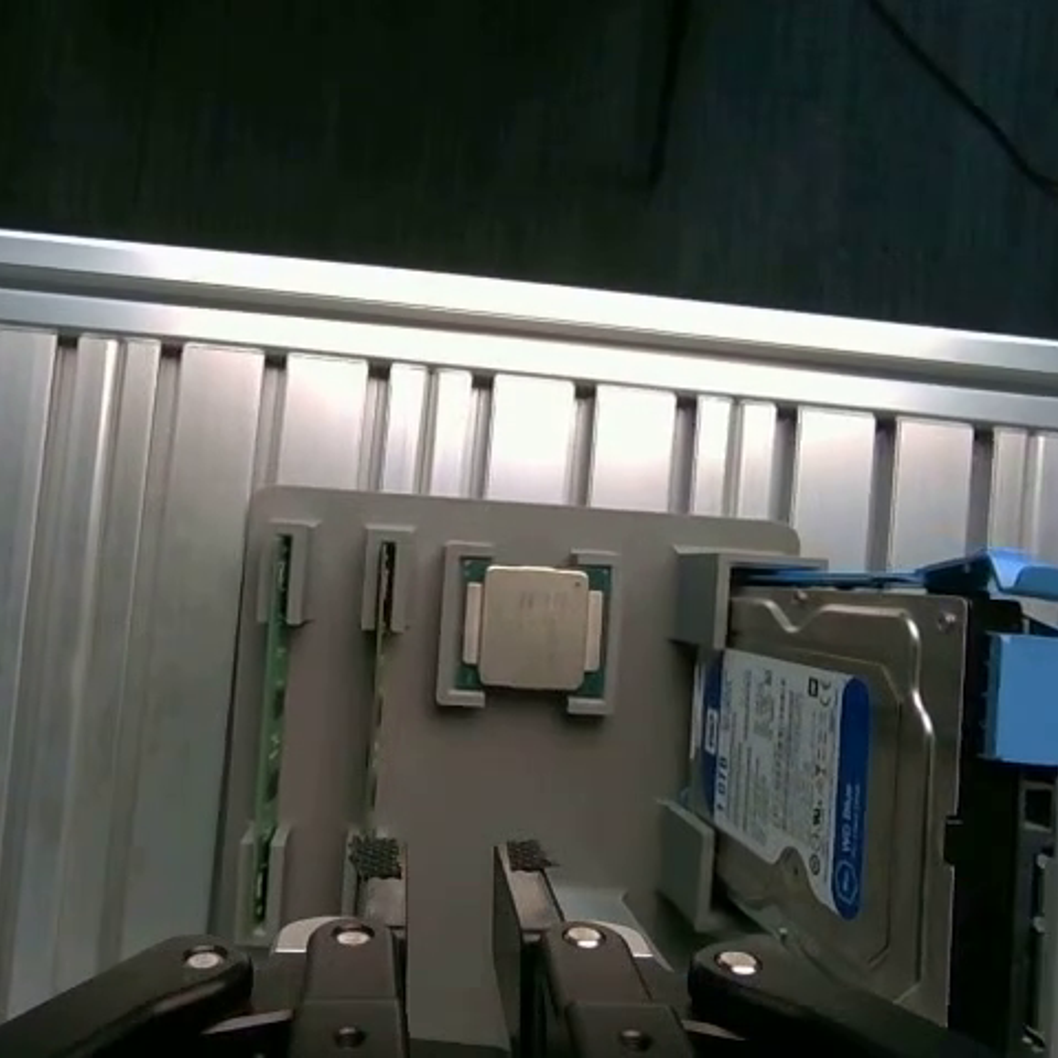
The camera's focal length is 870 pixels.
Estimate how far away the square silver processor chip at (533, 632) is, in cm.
30.9
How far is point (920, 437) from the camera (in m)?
0.34
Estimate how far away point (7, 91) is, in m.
1.19
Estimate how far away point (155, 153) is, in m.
1.19
